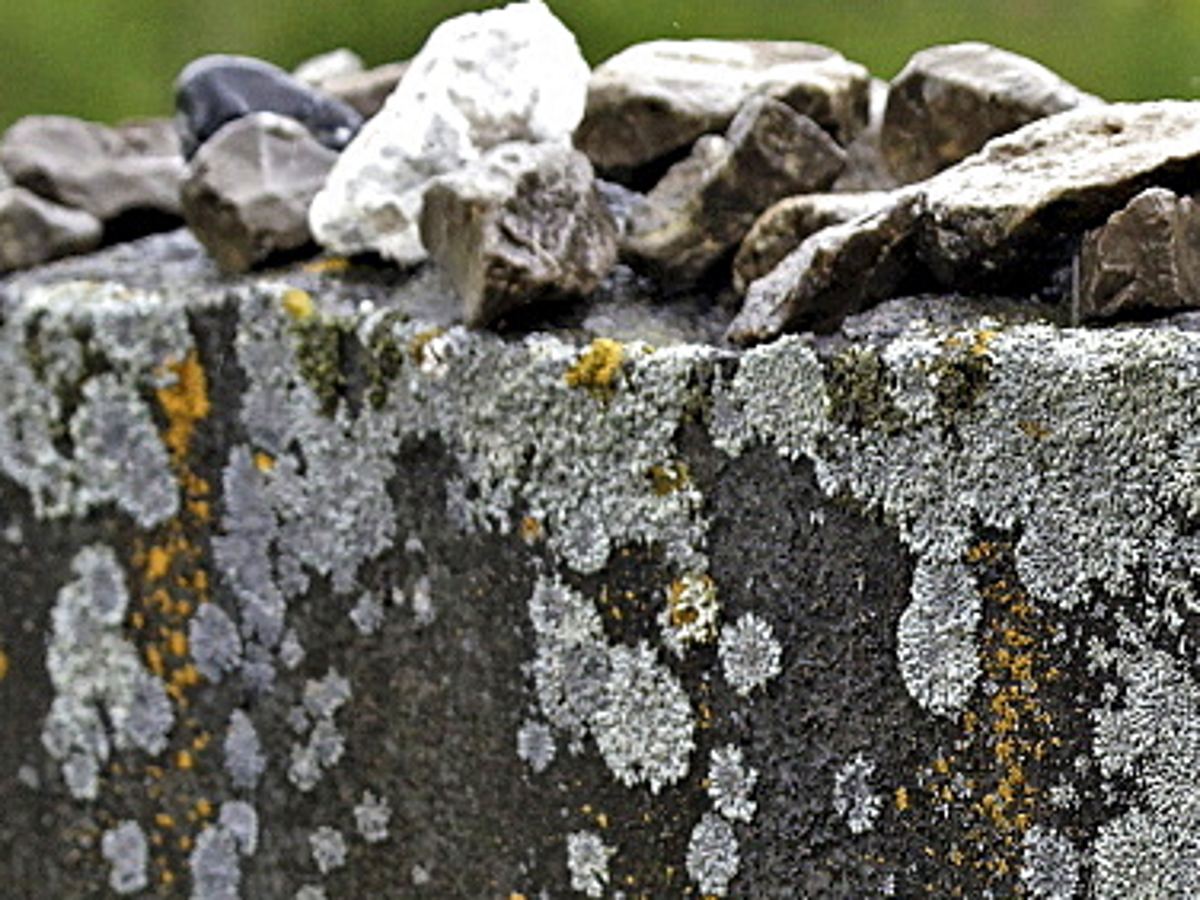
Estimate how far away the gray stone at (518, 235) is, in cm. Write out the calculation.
Opposite edges: (431, 262), (598, 185)
True span ≈ 3.8 cm
Span in pixels = sqrt((598 - 431)^2 + (262 - 185)^2) = 184 px
Focal length ≈ 8600 px
Distance from the camera = focal length * true span / span in pixels = 8600 * 3.8 / 184 = 177.6 cm
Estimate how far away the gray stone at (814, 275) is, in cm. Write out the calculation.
Opposite edges: (727, 333), (925, 196)
True span ≈ 4.9 cm
Span in pixels = sqrt((925 - 727)^2 + (333 - 196)^2) = 241 px
Distance from the camera = focal length * true span / span in pixels = 8600 * 4.9 / 241 = 174.9 cm
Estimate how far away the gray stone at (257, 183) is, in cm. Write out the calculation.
Opposite edges: (253, 113), (252, 270)
True span ≈ 3.4 cm
Span in pixels = sqrt((253 - 252)^2 + (270 - 113)^2) = 157 px
Distance from the camera = focal length * true span / span in pixels = 8600 * 3.4 / 157 = 186.2 cm
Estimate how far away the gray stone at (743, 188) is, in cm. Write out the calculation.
Opposite edges: (636, 271), (816, 123)
True span ≈ 4.9 cm
Span in pixels = sqrt((816 - 636)^2 + (271 - 123)^2) = 233 px
Distance from the camera = focal length * true span / span in pixels = 8600 * 4.9 / 233 = 180.9 cm
